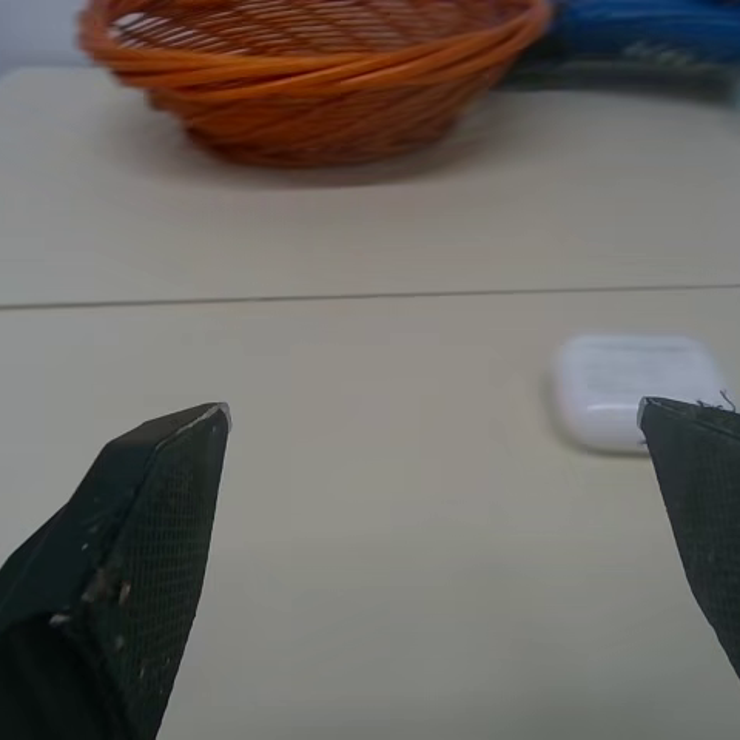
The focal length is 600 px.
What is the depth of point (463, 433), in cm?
17.6
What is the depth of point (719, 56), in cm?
43.0
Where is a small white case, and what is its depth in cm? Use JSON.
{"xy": [603, 373], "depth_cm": 19.1}
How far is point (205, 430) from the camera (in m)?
0.088
